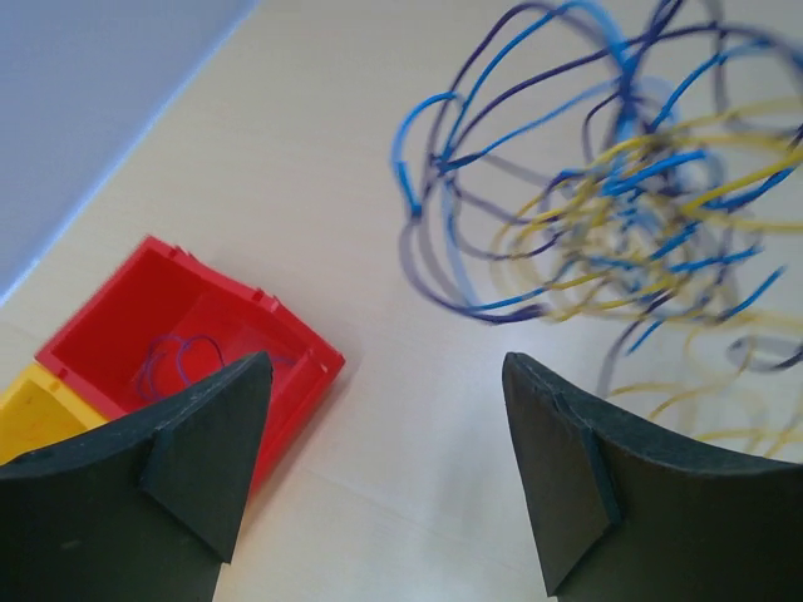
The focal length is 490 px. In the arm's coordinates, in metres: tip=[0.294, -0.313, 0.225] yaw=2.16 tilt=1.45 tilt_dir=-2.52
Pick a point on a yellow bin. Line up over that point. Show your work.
Yellow bin: pixel (43, 413)
Where the gripper would land: (464, 496)
Offset right in the picture ≈ -0.298 m
Offset up in the picture ≈ 0.057 m
Picture right, in the arm's axes = (cos(yaw), sin(yaw)) = (cos(2.16), sin(2.16)) = (-0.556, 0.831)
Picture up, in the arm's axes = (-sin(yaw), cos(yaw)) = (-0.831, -0.556)
Move = offset right · picture right + offset up · picture up = -0.298 · (-0.556, 0.831) + 0.057 · (-0.831, -0.556) = (0.118, -0.279) m
Goal = tip + move = (0.294, -0.313) + (0.118, -0.279) = (0.412, -0.592) m
Distance to move = √(0.118² + (-0.279)²) = 0.303 m
Already lined up (within 0.02 m)? 0.303 ≥ 0.02, so no
